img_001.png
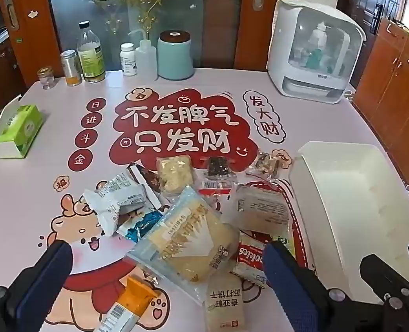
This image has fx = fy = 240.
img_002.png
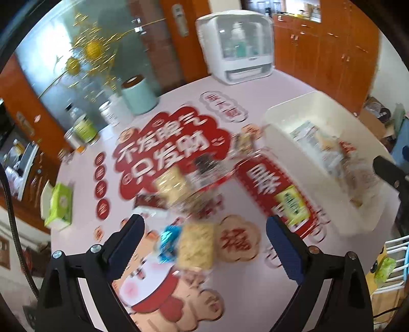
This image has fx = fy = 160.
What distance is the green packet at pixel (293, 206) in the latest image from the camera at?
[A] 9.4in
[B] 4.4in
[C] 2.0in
[A] 9.4in
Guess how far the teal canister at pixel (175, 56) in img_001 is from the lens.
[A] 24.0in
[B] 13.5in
[A] 24.0in
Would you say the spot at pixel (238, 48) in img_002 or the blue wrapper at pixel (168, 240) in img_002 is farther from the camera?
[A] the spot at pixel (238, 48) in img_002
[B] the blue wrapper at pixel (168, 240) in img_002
[A] the spot at pixel (238, 48) in img_002
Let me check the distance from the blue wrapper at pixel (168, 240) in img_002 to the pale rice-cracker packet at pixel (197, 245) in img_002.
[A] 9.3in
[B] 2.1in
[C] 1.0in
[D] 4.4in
[B] 2.1in
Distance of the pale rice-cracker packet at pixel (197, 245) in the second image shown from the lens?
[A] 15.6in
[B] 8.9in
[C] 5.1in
[B] 8.9in
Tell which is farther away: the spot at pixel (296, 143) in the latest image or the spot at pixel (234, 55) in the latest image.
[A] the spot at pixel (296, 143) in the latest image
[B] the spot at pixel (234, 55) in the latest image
[B] the spot at pixel (234, 55) in the latest image
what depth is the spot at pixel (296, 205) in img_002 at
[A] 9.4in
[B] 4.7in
[A] 9.4in
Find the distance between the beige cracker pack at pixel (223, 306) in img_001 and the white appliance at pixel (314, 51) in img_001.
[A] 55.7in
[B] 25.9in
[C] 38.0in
[B] 25.9in
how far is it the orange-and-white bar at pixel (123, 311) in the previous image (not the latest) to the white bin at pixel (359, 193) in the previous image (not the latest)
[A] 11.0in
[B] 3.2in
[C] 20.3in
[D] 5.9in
[C] 20.3in
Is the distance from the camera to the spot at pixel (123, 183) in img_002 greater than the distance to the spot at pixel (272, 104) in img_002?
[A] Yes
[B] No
[B] No
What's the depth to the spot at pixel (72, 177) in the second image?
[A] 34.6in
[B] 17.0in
[B] 17.0in
